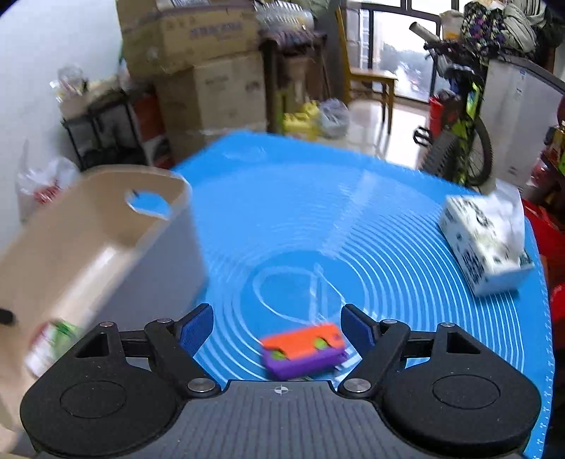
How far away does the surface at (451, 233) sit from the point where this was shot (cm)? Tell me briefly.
Close to 30.1 centimetres.
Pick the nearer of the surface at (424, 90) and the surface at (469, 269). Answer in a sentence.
The surface at (469, 269) sits closer.
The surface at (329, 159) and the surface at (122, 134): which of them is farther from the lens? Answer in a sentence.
The surface at (122, 134) sits farther back.
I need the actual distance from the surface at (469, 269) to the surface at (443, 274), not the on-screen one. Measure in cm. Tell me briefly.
3.4 centimetres
